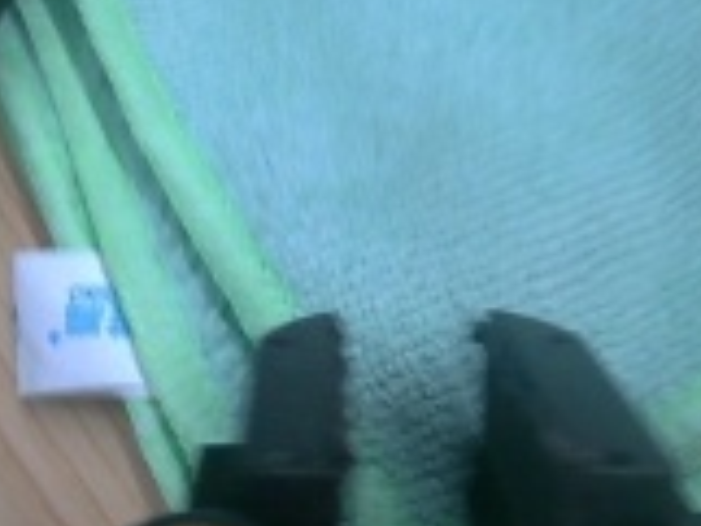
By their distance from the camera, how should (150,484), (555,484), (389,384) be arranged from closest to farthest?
(555,484) < (389,384) < (150,484)

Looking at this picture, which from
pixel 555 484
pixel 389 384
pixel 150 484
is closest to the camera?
pixel 555 484

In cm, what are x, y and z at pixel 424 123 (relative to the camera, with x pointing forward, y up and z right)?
(12.8, 1.8, 1.0)

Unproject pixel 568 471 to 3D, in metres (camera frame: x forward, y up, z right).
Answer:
(0.072, -0.016, 0.017)

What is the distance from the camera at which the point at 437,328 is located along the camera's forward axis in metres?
0.107

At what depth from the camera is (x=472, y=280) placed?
112 mm

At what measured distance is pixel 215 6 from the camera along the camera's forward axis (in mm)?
134

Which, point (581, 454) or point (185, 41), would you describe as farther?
point (185, 41)

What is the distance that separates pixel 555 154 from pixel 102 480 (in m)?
0.075

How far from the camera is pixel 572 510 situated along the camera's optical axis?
7.2 centimetres

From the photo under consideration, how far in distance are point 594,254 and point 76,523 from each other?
7.7cm

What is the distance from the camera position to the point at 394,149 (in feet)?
0.410

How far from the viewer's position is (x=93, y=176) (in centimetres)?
13.1

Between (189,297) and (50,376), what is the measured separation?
1.08 inches

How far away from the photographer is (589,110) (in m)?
0.129

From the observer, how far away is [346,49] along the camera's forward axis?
13.5 centimetres

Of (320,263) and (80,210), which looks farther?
(80,210)

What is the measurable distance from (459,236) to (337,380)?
35 mm

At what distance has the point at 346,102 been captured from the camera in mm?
130

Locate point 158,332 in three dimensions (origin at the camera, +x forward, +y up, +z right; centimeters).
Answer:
(11.8, -0.9, -2.4)

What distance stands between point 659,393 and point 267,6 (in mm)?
77

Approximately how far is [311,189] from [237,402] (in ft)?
0.095

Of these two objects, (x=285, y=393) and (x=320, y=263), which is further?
(x=320, y=263)
